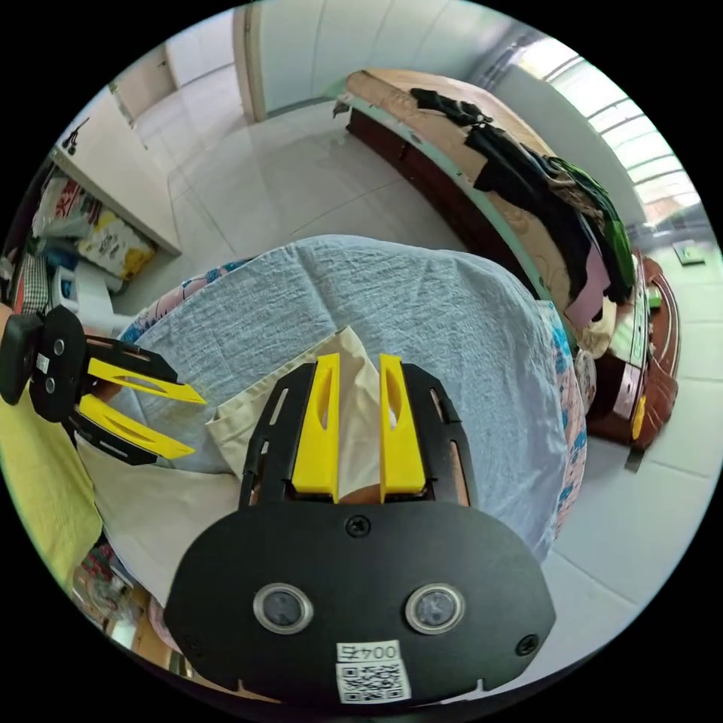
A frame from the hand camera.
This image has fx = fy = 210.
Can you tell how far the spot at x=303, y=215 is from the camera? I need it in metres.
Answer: approximately 1.174 metres
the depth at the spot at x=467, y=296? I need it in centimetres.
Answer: approximately 32.1 centimetres
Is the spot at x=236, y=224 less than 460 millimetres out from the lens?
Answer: nope
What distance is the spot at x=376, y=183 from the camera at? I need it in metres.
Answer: approximately 1.232 metres
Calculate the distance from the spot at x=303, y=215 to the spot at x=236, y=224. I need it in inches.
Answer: approximately 19.0 inches
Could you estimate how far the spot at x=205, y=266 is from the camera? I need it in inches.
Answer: approximately 42.3 inches
